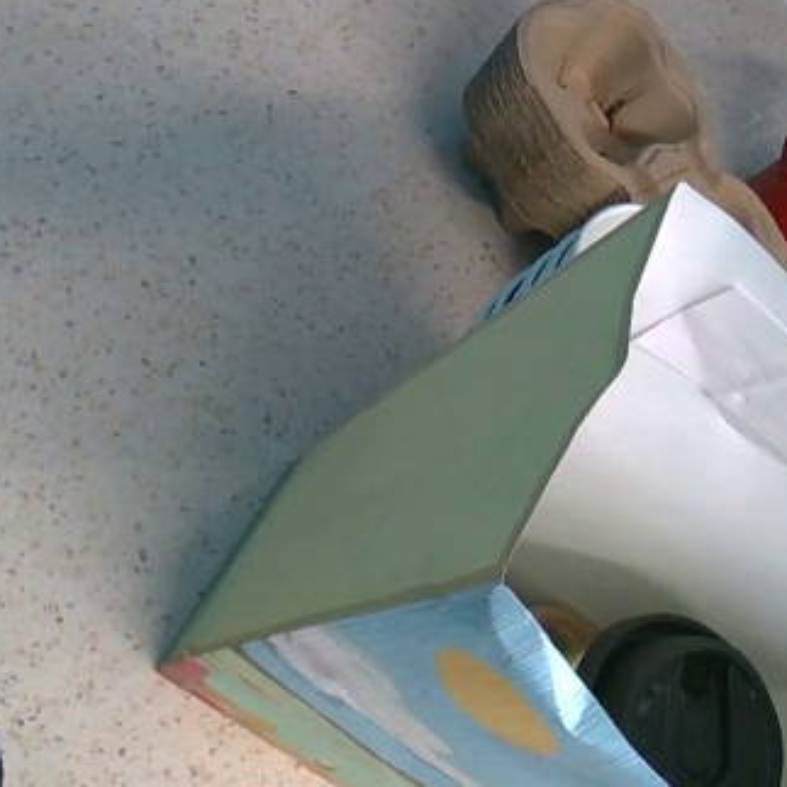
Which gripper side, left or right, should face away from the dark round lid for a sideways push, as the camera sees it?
left

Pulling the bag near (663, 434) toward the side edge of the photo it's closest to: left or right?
right

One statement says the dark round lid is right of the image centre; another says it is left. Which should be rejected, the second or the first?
the second

